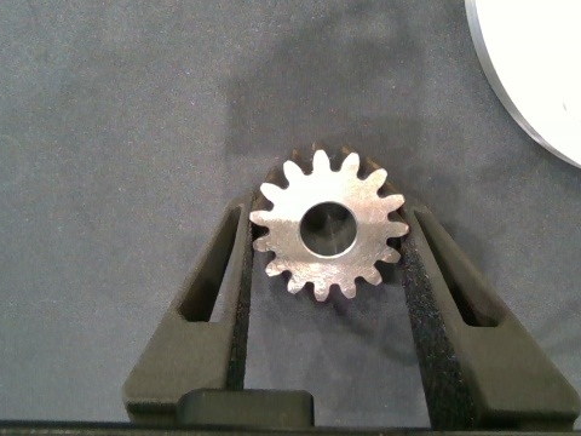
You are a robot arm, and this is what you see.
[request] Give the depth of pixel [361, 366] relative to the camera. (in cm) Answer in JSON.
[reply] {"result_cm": 14.7}
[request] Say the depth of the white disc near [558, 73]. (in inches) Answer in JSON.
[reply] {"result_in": 4.3}
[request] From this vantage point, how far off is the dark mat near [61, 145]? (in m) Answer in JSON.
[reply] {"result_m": 0.126}
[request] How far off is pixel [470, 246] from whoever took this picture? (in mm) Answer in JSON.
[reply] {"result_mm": 131}
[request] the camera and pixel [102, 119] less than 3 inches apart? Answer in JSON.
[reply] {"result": false}
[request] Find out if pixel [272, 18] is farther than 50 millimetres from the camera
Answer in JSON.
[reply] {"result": true}
